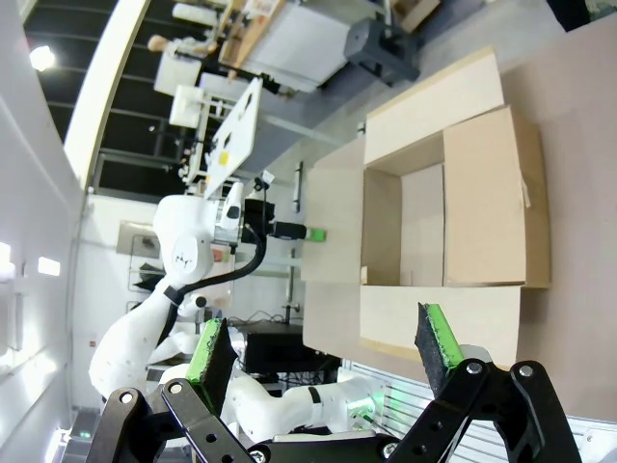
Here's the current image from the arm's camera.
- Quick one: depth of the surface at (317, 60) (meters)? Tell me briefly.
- From the lens, the surface at (317, 60) is about 2.69m away.
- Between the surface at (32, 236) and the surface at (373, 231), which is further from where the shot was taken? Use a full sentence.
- Of the pair the surface at (373, 231) and the surface at (32, 236), the one farther out is the surface at (32, 236).
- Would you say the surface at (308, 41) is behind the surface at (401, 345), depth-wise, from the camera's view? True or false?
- True.
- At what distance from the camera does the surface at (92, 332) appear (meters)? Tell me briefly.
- From the lens, the surface at (92, 332) is about 4.53m away.
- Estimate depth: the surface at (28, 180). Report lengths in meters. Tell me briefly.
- From the lens, the surface at (28, 180) is about 2.25m away.
